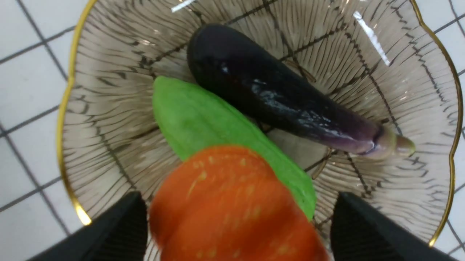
Q: How wide must the gripper open to fit around the dark purple eggplant?
A: 0.033 m
Q: i need the depth for the cucumber
A: 0.176 m
Q: how long is the dark purple eggplant
A: 0.124 m
